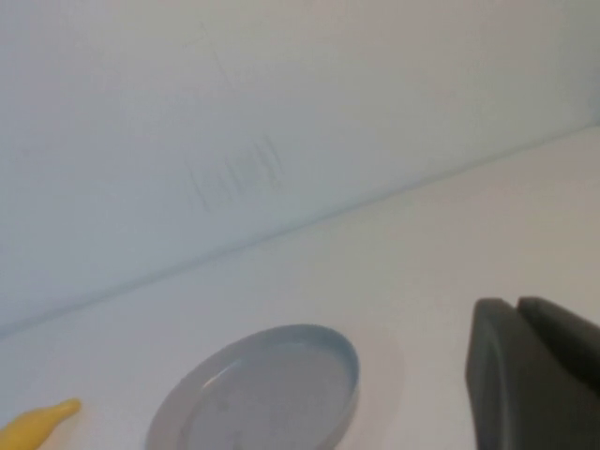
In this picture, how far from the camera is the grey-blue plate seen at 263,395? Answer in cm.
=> 49.4 cm.
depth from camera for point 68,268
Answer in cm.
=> 83.9 cm.
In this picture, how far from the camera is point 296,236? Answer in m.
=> 0.833 m.
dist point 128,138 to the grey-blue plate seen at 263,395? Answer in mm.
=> 443 mm.
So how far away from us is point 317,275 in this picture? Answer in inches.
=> 27.0 in.
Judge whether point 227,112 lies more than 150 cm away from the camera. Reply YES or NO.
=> NO.
